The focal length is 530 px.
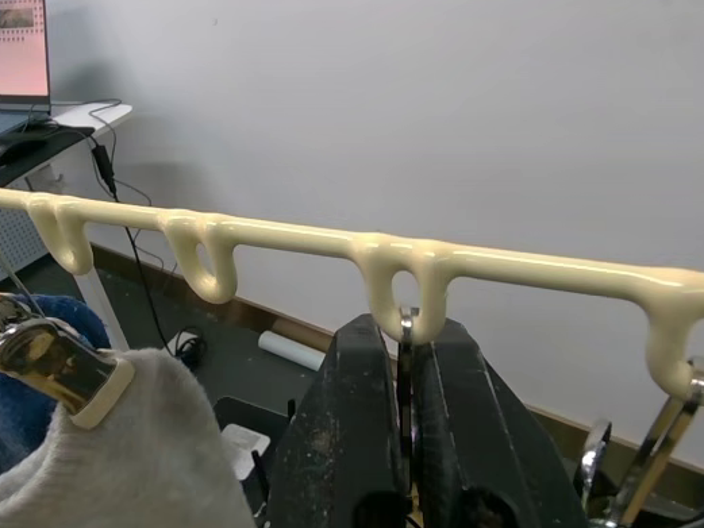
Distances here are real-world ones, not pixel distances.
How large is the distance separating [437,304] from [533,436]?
23 mm

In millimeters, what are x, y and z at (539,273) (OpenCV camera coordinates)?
(25, 1, 71)

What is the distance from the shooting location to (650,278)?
0.068m

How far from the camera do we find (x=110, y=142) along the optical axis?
1.015m

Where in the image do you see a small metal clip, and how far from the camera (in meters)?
(404, 357), 0.081 meters

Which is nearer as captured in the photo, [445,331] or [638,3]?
[445,331]

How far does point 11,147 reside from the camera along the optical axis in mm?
898

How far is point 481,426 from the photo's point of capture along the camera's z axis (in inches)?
2.54

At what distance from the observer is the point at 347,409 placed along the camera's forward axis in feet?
0.219

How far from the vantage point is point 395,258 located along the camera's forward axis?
0.258ft

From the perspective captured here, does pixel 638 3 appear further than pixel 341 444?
Yes

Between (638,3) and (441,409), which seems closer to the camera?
(441,409)

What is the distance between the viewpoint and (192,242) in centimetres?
9.1

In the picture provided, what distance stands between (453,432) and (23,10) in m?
1.251

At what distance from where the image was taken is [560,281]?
0.232 feet

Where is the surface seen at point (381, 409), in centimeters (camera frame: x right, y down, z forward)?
(0.4, 1.9, 6.7)

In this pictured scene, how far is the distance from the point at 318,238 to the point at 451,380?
0.098ft

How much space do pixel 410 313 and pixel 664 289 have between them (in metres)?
0.035
